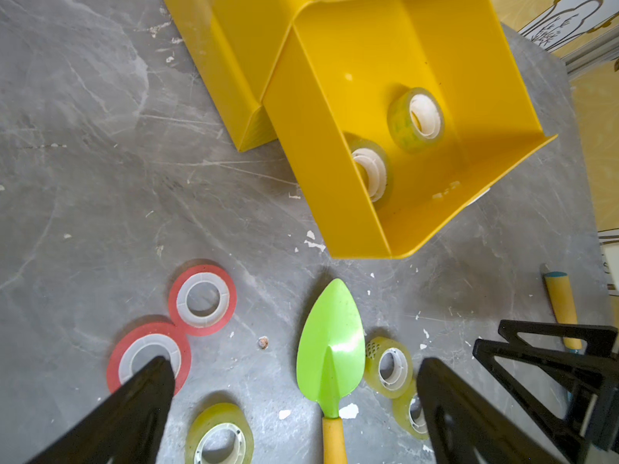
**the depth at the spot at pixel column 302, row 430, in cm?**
around 23.0 cm

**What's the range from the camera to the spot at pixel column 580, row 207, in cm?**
around 51.4 cm

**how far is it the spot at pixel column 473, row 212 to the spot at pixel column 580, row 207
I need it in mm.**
around 303 mm

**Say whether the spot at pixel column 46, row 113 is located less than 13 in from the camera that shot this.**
yes

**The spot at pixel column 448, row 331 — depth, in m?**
around 0.323 m

